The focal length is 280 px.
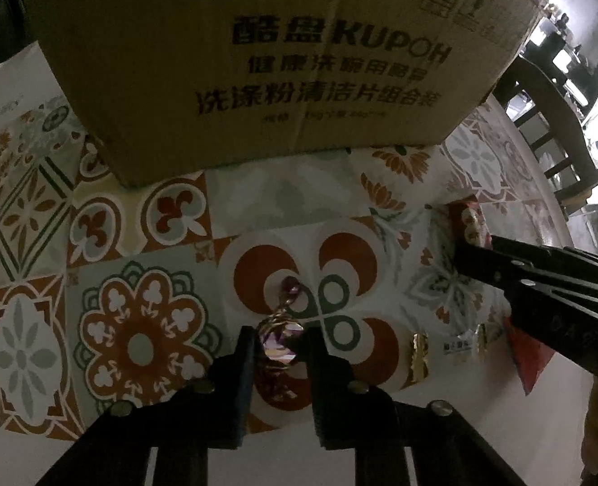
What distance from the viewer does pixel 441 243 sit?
16.3 cm

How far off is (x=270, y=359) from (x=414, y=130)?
165 millimetres

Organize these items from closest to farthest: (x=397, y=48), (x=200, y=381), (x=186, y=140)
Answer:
(x=200, y=381) < (x=397, y=48) < (x=186, y=140)

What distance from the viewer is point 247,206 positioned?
14.8cm

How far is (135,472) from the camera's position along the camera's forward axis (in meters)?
0.04

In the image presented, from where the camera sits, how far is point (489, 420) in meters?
0.12

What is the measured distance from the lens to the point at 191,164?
0.14m

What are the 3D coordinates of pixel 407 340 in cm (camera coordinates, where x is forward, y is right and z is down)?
(13.5, 5.9, 5.1)

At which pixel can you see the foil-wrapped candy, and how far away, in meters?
(282, 342), 0.112 meters

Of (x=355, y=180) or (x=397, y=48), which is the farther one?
(x=355, y=180)

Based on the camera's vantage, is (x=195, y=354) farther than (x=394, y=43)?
Yes

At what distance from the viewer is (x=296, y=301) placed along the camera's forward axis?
134 millimetres

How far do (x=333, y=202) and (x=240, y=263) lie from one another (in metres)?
0.06

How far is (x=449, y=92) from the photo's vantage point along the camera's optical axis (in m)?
0.13

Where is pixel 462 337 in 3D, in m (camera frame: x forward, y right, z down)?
(0.131, 0.094, 0.051)

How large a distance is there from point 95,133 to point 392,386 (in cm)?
18.7

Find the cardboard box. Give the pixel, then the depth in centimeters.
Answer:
(266, 62), 9.2 centimeters

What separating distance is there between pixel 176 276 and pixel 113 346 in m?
0.05

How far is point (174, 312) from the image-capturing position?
12.1 centimetres

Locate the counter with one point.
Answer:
(27, 238)

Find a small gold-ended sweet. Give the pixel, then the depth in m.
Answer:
[451,347], 0.127 m
